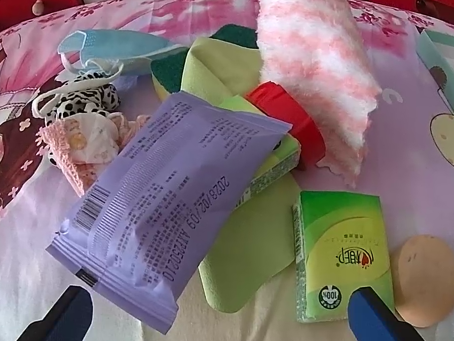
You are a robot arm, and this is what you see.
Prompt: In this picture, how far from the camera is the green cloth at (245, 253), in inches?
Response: approx. 5.7 inches

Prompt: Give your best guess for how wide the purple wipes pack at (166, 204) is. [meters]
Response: approx. 0.051 meters

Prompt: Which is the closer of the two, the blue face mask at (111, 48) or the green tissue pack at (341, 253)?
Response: the green tissue pack

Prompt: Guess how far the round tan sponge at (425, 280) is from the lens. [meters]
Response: approx. 0.129 meters

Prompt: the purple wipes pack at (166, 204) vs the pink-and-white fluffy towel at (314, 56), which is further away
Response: the pink-and-white fluffy towel

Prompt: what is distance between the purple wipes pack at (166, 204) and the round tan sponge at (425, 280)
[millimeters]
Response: approx. 135 millimeters

